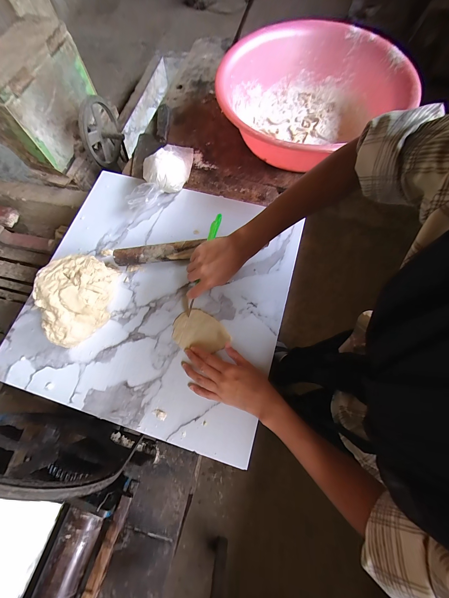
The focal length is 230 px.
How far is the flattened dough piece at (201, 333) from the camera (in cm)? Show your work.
Edges: (172, 337), (230, 337)
True span ≈ 11.0 cm
Span in the image = 230 − 172 = 58 px
Distance = focal length × true span ÷ span in the image = 230 × 11.0 ÷ 58 = 43.6 cm
